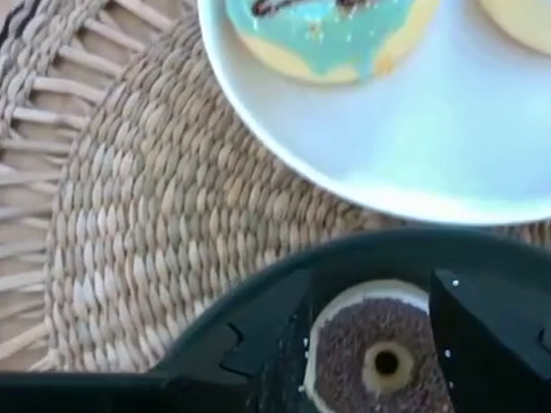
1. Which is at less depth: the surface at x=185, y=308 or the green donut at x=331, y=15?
green donut at x=331, y=15
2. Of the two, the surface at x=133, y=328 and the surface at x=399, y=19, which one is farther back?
surface at x=133, y=328
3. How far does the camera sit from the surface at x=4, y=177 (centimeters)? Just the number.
19.9
